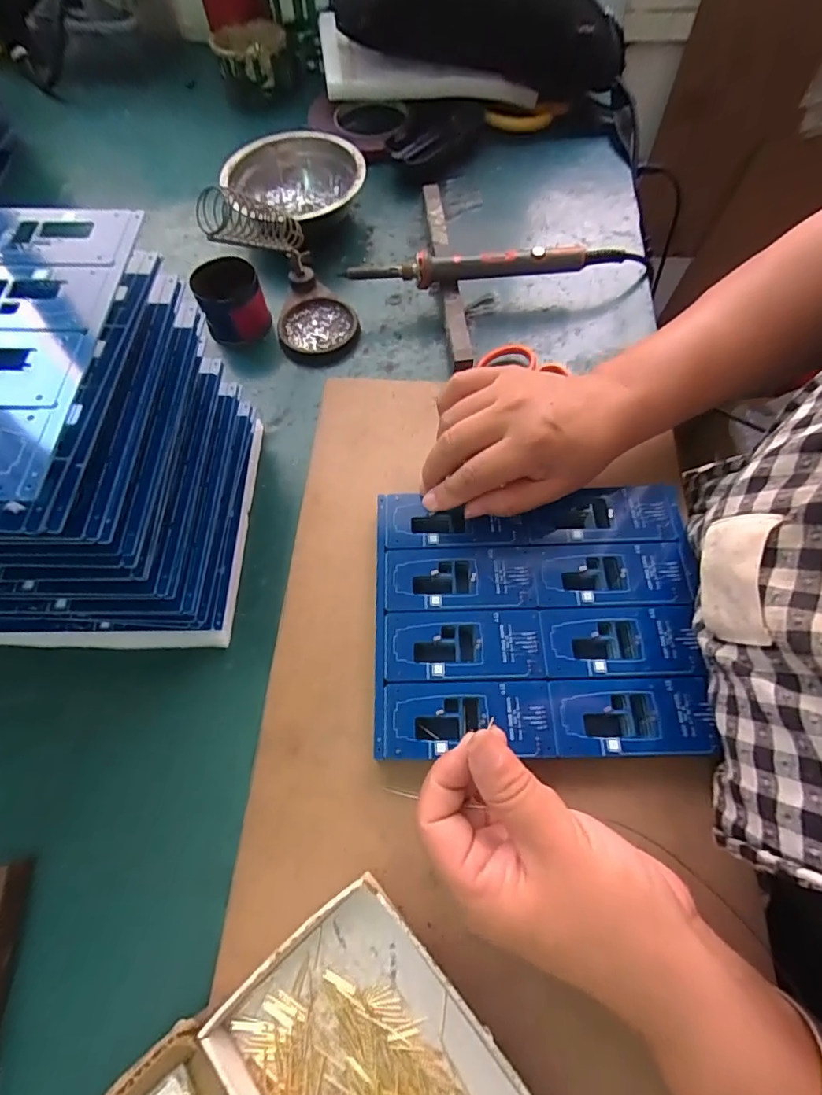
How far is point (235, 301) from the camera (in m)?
0.389
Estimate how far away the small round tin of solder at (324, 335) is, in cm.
42.3
